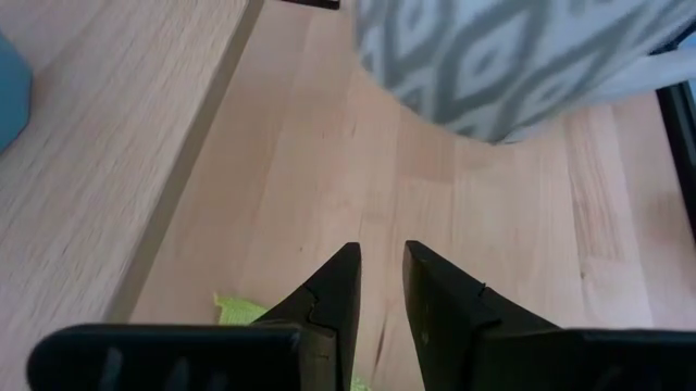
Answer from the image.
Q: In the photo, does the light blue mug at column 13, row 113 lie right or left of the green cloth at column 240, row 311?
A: Left.
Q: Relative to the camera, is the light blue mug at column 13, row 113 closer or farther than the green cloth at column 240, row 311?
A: Closer.
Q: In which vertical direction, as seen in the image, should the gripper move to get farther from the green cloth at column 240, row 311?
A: Up.
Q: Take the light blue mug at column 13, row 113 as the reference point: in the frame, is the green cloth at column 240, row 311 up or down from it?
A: Down.
